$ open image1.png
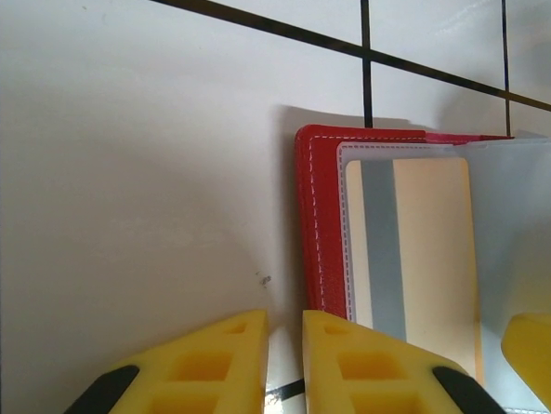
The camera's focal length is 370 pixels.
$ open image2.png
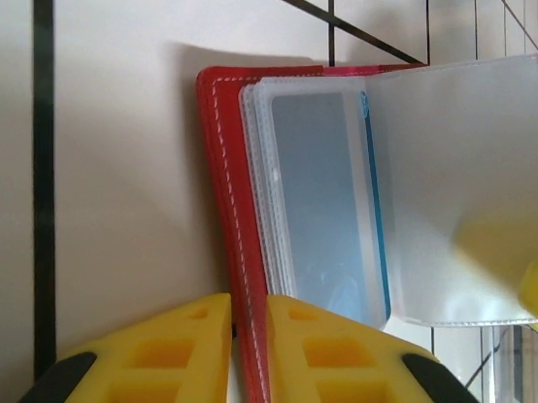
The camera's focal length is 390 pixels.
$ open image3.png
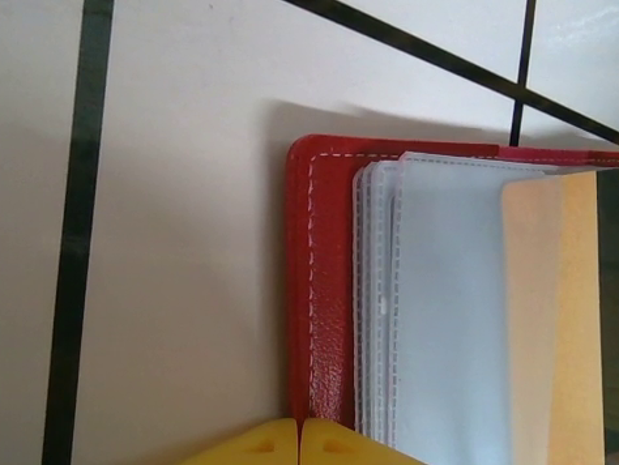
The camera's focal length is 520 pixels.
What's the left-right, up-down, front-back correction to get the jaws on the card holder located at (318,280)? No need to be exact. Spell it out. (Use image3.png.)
Zero centimetres to the right, three centimetres up and one centimetre forward.

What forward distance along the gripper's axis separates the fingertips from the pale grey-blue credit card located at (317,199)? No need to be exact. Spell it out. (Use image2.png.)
Three centimetres.

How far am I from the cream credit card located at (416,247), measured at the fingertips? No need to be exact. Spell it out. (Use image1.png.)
Five centimetres.

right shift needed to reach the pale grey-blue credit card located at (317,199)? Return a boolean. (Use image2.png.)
True

